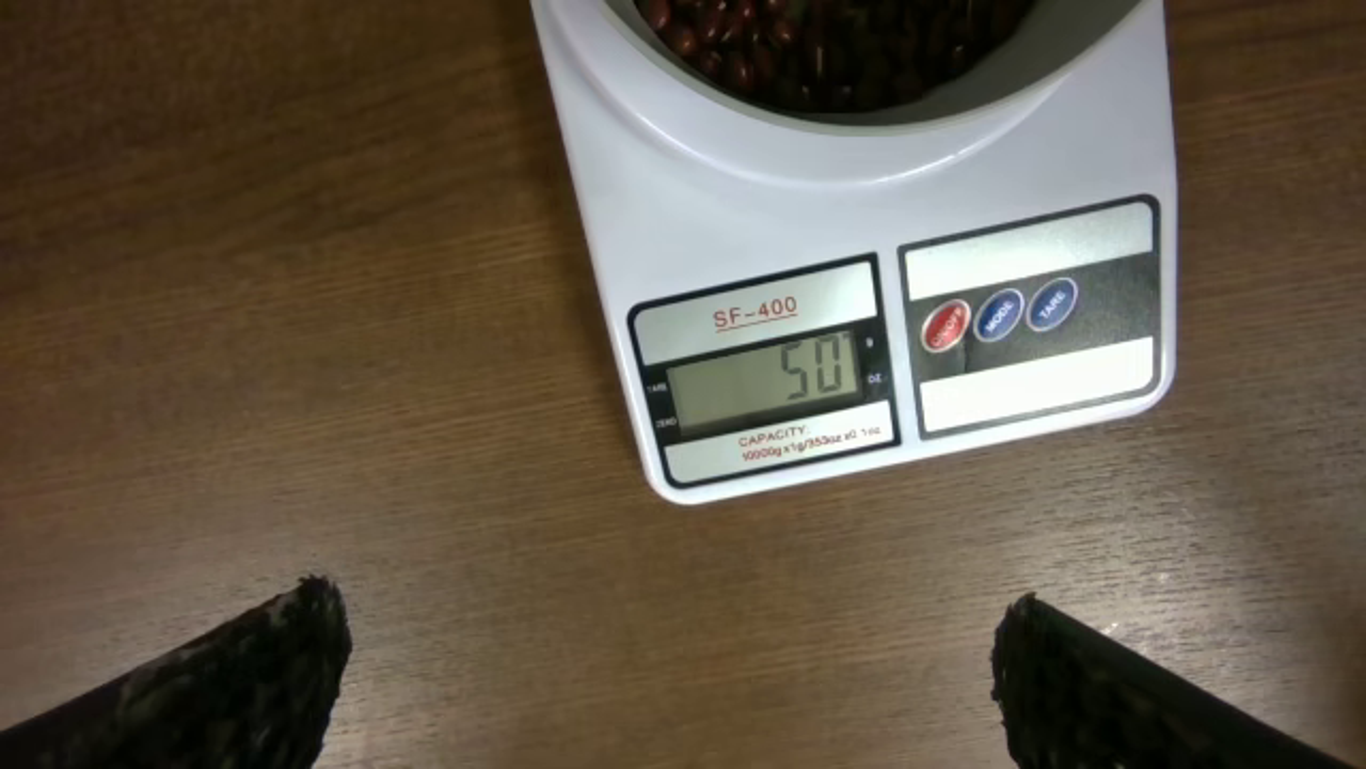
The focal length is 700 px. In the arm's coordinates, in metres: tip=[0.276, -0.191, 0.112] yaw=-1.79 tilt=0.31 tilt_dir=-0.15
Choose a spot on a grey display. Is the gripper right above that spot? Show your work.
Grey display: at (790, 374)
Where the gripper would land: (689, 449)
Gap right in the picture ≈ 0.029 m
Gap up in the picture ≈ 0.023 m
Picture right, in the arm's axes = (cos(yaw), sin(yaw)) = (cos(-1.79), sin(-1.79)) = (-0.217, -0.976)
Picture up, in the arm's axes = (-sin(yaw), cos(yaw)) = (0.976, -0.217)
Move = gap right × picture right + gap up × picture up = 0.029 × (-0.217, -0.976) + 0.023 × (0.976, -0.217) = (0.016, -0.033) m
Target = tip + move = (0.276, -0.191) + (0.016, -0.033) = (0.292, -0.224) m
Distance to move = √(0.016² + (-0.033)²) = 0.037 m
Lined up (within 0.02 m)? 0.037 ≥ 0.02, so no
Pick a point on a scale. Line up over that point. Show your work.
Scale: at (884, 274)
Where the gripper would land: (689, 449)
Gap right in the picture ≈ 0.052 m
Gap up in the picture ≈ 0.051 m
Picture right, in the arm's axes = (cos(yaw), sin(yaw)) = (cos(-1.79), sin(-1.79)) = (-0.217, -0.976)
Picture up, in the arm's axes = (-sin(yaw), cos(yaw)) = (0.976, -0.217)
Move = gap right × picture right + gap up × picture up = 0.052 × (-0.217, -0.976) + 0.051 × (0.976, -0.217) = (0.038, -0.062) m
Target = tip + move = (0.276, -0.191) + (0.038, -0.062) = (0.314, -0.253) m
Distance to move = √(0.038² + (-0.062)²) = 0.073 m
Lined up before the move (within 0.02 m)? 0.073 ≥ 0.02, so no
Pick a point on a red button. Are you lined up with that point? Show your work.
Red button: at (950, 319)
Where the gripper would land: (689, 449)
Gap right in the picture ≈ 0.071 m
Gap up in the picture ≈ 0.038 m
Picture right, in the arm's axes = (cos(yaw), sin(yaw)) = (cos(-1.79), sin(-1.79)) = (-0.217, -0.976)
Picture up, in the arm's axes = (-sin(yaw), cos(yaw)) = (0.976, -0.217)
Move = gap right × picture right + gap up × picture up = 0.071 × (-0.217, -0.976) + 0.038 × (0.976, -0.217) = (0.022, -0.078) m
Target = tip + move = (0.276, -0.191) + (0.022, -0.078) = (0.298, -0.269) m
Distance to move = √(0.022² + (-0.078)²) = 0.081 m
Lined up (within 0.02 m)? 0.081 ≥ 0.02, so no
